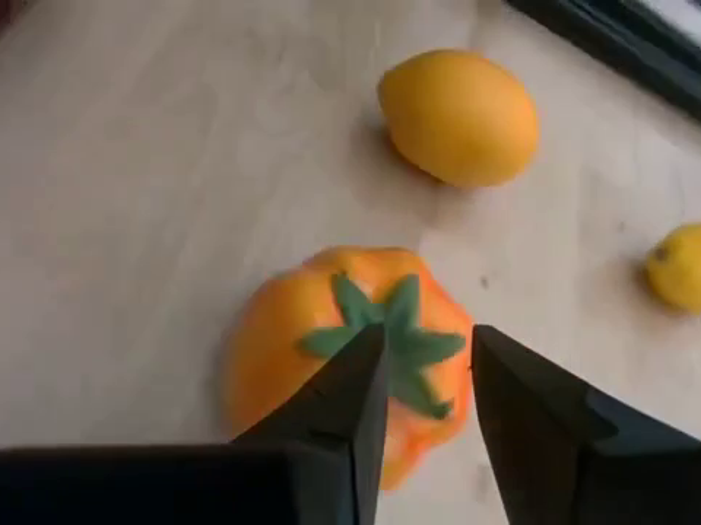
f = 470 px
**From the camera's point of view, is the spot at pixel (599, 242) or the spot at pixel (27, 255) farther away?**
The spot at pixel (599, 242).

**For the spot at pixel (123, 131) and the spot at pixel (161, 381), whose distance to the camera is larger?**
The spot at pixel (123, 131).

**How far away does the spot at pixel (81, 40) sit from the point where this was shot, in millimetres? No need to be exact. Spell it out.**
Two hundred six millimetres.

